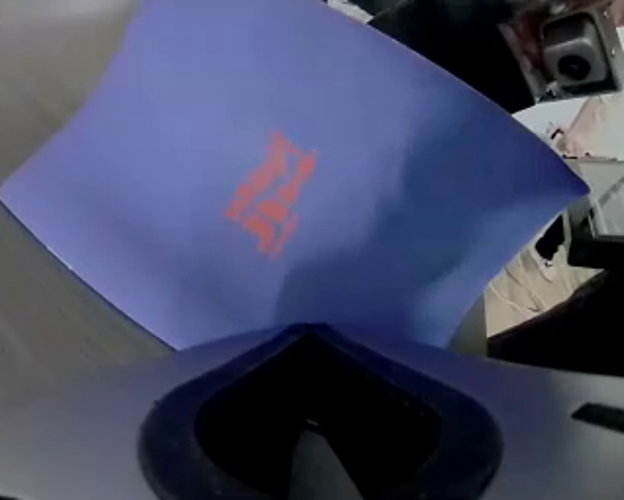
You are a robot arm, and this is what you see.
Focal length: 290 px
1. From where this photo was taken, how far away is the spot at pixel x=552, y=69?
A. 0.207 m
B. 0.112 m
B
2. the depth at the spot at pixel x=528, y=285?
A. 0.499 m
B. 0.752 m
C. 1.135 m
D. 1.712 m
D
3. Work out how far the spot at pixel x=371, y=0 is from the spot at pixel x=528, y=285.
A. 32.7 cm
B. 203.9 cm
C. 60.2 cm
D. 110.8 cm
B
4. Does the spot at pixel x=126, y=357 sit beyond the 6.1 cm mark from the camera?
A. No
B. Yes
B
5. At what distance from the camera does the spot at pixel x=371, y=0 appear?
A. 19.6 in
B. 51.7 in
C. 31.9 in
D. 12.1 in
B
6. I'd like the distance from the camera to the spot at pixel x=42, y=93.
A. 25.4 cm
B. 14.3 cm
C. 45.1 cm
B
